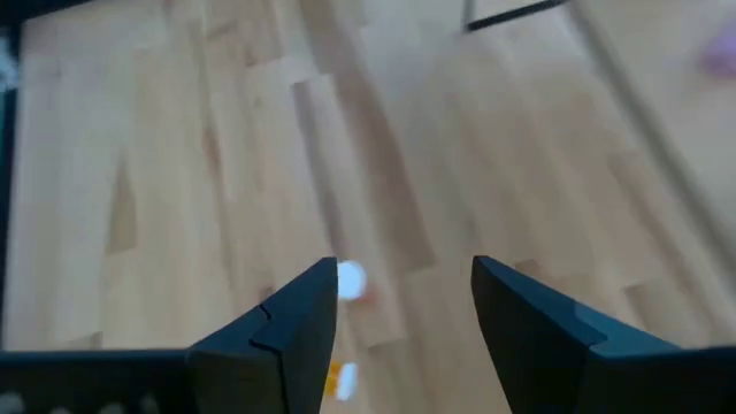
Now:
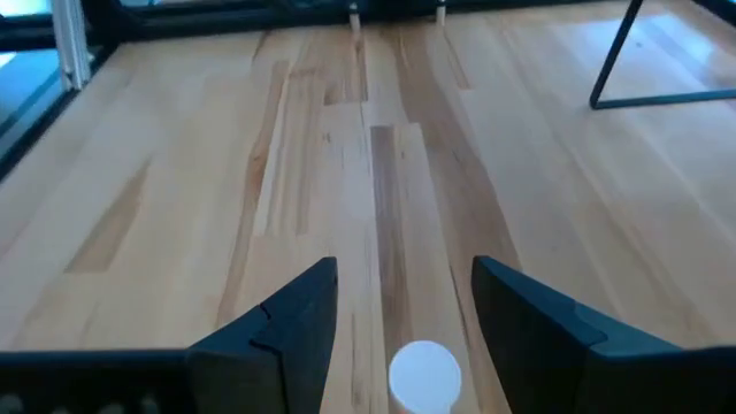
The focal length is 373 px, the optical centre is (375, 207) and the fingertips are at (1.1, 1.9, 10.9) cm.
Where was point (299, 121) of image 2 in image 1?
[230, 88]
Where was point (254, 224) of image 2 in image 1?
[225, 193]
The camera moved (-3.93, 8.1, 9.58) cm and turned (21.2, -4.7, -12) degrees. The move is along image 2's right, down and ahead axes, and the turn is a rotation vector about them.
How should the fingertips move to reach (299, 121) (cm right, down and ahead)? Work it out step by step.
Same point in image 1: (230, 88)
Lens distortion: small
With the camera's turn undone = (230, 88) rotated by (-21.2, 4.7, 12) degrees = (283, 208)
Parallax in y = 208 - 121 = 87 px
Pixels from centre = 208 - 207 = 1 px
Depth = (focal length × move down - pixels from centre × move ahead) / parallax = (373 × 8.1 - 1 × 9.58) / 87 = (3021.3 - 9.58) / 87 = 3011.72 / 87 = 34.6 cm
Right of the camera = (x - centre x) × depth / focal length = (299 - 375) × 34.6 / 373 = -7.0 cm
Down from the camera = (y - centre y) × depth / focal length = (121 - 207) × 34.6 / 373 = -8.0 cm
From the fingertips = (right, down, depth) - fingertips = (-7.0, -8.0, 34.6) - (1.1, 1.9, 10.9) = (-8.1, -9.9, 23.7) cm
Between the fingers? no
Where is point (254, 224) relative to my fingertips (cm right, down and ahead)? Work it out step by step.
Same point in image 1: (225, 193)
Lens distortion: small
With the camera's turn undone = (225, 193) rotated by (-21.2, 4.7, 12) degrees = (246, 304)
Parallax in y = 304 - 224 = 80 px
Pixels from centre = 304 - 207 = 97 px
Depth = (focal length × move down - pixels from centre × move ahead) / parallax = (373 × 8.1 - 97 × 9.58) / 80 = (3021.3 - 929.26) / 80 = 2092.04 / 80 = 26.2 cm
Right of the camera = (x - centre x) × depth / focal length = (254 - 375) × 26.2 / 373 = -8.5 cm
Down from the camera = (y - centre y) × depth / focal length = (224 - 207) × 26.2 / 373 = 1.2 cm
From the fingertips = (right, down, depth) - fingertips = (-8.5, 1.2, 26.2) - (1.1, 1.9, 10.9) = (-9.6, -0.7, 15.3) cm
Between the fingers? no
